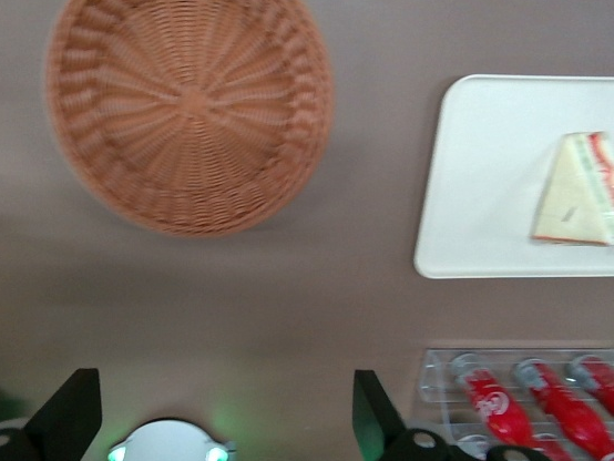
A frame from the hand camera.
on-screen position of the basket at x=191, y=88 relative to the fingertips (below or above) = above
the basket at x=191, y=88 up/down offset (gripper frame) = 0.17 m up
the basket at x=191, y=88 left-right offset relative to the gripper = 0.07 m left
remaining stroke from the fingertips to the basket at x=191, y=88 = 0.35 m
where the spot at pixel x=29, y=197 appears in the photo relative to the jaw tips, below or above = above
